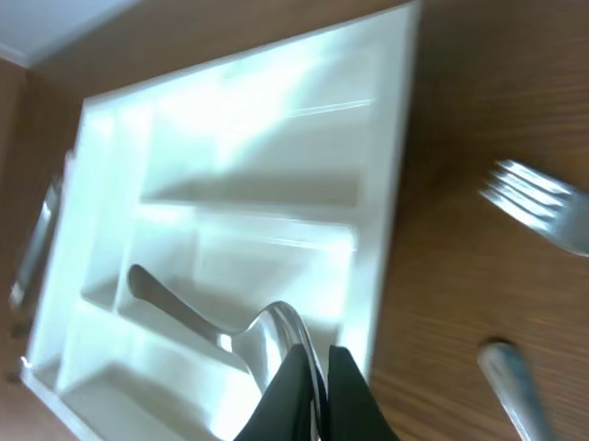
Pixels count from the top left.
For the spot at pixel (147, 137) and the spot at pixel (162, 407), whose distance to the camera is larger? the spot at pixel (147, 137)
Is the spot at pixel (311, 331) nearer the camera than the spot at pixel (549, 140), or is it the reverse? the spot at pixel (549, 140)
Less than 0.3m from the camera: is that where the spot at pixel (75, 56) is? nope
